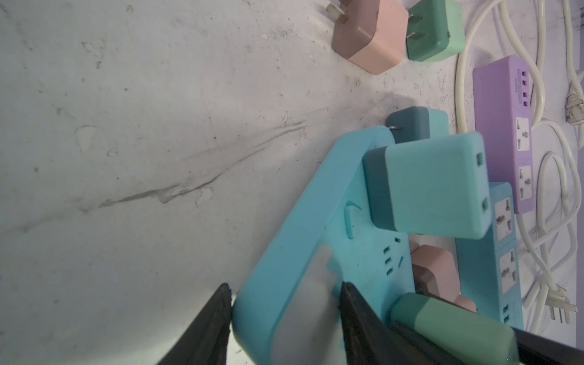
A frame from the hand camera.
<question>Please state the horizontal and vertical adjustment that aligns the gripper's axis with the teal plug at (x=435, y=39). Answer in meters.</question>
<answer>The in-plane displacement from the gripper axis to the teal plug at (x=435, y=39) amounts to 0.122 m right and 0.108 m up.</answer>
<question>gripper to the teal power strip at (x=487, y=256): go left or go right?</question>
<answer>The answer is right.</answer>
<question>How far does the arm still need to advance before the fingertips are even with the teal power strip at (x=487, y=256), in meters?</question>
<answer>About 0.081 m.</answer>
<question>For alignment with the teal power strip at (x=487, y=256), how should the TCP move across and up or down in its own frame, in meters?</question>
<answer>The gripper should go 0.193 m right and 0.063 m down.</answer>
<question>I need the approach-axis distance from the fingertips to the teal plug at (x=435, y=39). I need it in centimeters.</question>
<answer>That'd be 13.5 cm.</answer>
